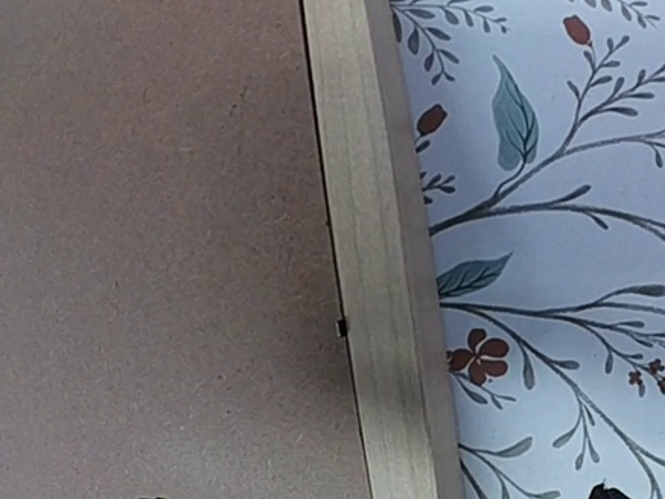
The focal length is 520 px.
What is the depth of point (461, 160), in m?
0.141
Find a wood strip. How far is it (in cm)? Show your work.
Location: (382, 244)
Endpoints: (339, 273), (433, 260)
Size in the image = sqrt((433 - 339)^2 + (273 - 260)^2) = 95 px
Actual size ≈ 2.6 cm
Distance = focal length * actual size / size in the image = 520 * 2.6 / 95 = 14.2 cm
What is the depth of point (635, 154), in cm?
12.3
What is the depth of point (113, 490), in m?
0.173
